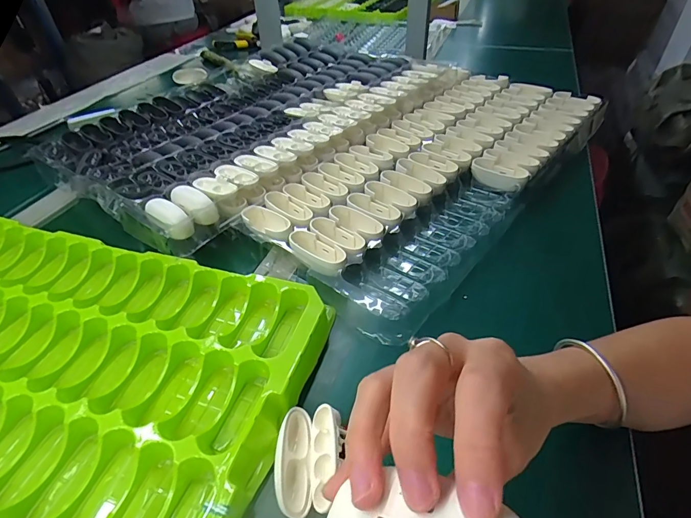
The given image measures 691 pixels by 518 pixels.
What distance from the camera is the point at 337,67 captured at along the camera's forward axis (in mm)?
767

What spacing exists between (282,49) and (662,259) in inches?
48.66

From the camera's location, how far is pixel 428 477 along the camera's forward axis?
0.125m

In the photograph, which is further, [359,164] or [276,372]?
[359,164]

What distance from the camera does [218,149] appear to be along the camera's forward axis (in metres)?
0.543

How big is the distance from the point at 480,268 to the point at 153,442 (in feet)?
1.054

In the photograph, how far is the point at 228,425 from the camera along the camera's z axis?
296mm

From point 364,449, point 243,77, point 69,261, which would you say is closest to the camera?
point 364,449

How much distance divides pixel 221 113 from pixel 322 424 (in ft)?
1.906

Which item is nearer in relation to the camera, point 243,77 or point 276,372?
point 276,372

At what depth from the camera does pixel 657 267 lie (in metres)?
1.184

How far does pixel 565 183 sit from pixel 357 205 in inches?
11.97

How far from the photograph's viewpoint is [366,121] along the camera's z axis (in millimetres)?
598

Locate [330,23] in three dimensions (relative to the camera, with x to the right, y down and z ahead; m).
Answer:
(-0.044, -0.691, 1.174)

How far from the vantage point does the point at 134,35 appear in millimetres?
2255

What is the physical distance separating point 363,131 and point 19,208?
48.7 cm

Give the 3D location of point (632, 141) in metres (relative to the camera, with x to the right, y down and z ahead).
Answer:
(1.055, -0.432, 1.467)

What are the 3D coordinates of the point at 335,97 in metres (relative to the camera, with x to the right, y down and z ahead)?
(-0.017, -0.269, 0.664)

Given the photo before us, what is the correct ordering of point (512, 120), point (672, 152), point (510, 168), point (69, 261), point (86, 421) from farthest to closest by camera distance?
point (672, 152) → point (512, 120) → point (510, 168) → point (69, 261) → point (86, 421)

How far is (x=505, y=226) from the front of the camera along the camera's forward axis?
44.9cm

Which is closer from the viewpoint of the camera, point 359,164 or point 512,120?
point 359,164

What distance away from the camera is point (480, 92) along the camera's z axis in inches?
27.02

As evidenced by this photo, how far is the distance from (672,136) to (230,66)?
135.3 cm
